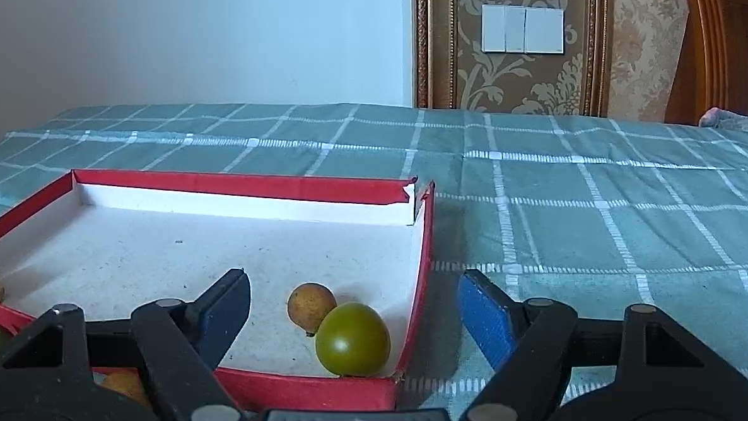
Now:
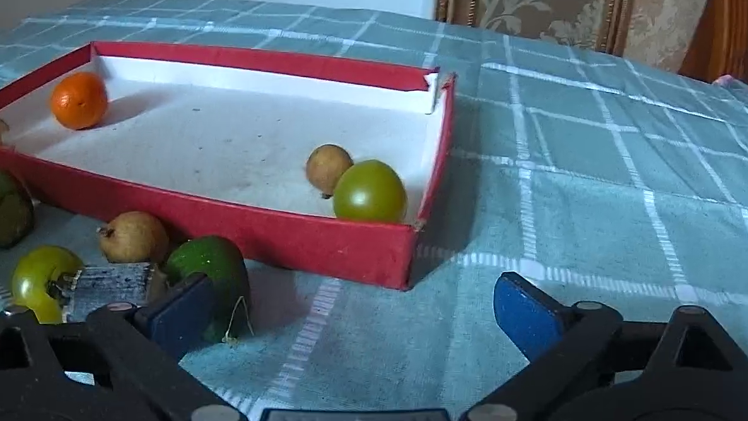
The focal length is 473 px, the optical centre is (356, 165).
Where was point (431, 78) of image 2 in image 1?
[409, 189]
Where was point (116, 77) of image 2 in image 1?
[100, 206]
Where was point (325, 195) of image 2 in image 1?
[309, 333]
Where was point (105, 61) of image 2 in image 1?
[87, 189]
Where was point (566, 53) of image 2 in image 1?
[549, 123]
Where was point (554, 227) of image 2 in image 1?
hidden
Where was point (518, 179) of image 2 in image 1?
[505, 287]
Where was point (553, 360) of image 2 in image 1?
on the gripper
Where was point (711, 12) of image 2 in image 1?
[690, 46]
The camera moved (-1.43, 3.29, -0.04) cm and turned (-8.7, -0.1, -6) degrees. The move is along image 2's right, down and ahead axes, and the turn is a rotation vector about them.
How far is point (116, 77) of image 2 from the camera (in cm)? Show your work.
In image 1: (100, 206)
Lens distortion: too large to triangulate
Depth ~ 37.8 cm
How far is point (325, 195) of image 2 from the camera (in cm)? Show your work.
In image 1: (309, 333)
Lens distortion: too large to triangulate
Depth ~ 25.0 cm
